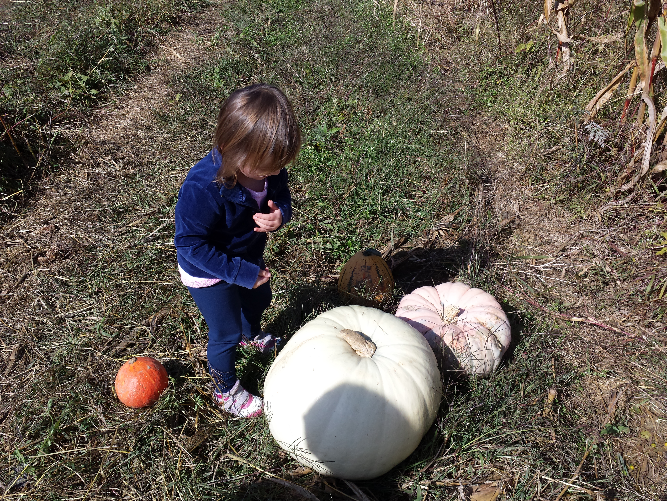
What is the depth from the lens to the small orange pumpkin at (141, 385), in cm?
226.6
